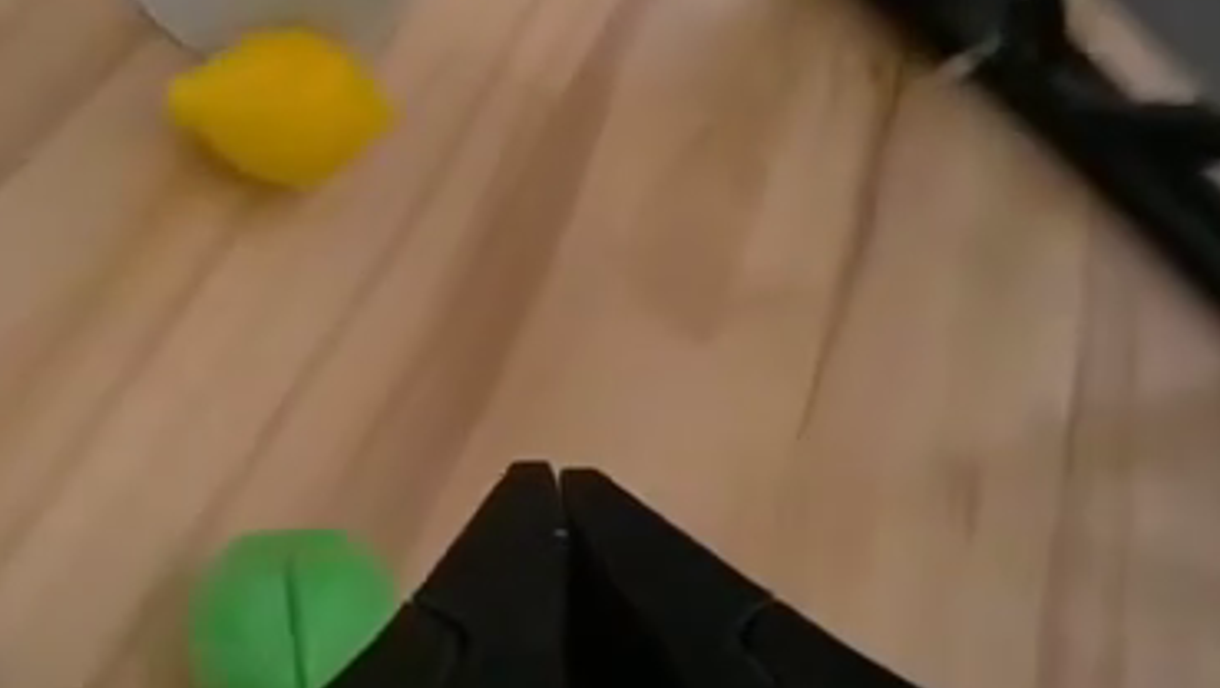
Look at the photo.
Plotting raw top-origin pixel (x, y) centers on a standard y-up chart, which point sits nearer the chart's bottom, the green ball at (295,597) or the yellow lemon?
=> the yellow lemon
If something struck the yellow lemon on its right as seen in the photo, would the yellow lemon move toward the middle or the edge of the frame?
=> the edge
